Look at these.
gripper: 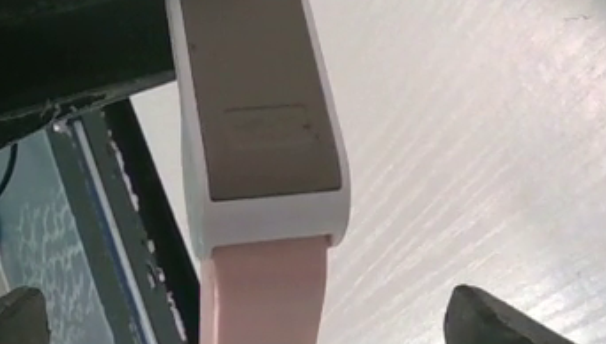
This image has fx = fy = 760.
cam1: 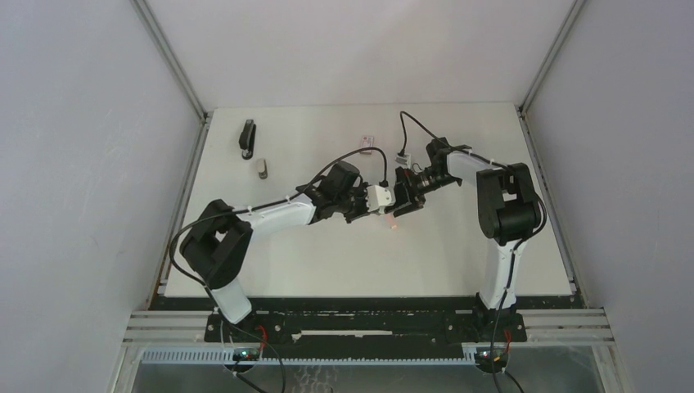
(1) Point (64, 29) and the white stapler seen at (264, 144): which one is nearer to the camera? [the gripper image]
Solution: the white stapler seen at (264, 144)
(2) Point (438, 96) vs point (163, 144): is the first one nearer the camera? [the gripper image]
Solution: yes
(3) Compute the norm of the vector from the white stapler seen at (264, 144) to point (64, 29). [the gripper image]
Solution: 5.8 centimeters
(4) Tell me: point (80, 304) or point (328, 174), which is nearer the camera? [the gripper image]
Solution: point (328, 174)
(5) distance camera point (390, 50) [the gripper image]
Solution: 22.1 centimeters
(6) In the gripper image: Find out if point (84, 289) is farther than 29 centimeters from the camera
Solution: yes
